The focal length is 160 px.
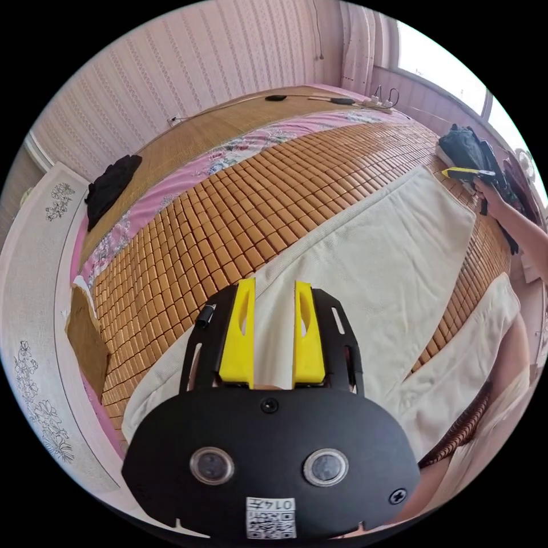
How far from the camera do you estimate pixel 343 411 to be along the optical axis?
0.04m

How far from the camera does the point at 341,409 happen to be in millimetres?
43

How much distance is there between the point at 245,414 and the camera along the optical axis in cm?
4.3
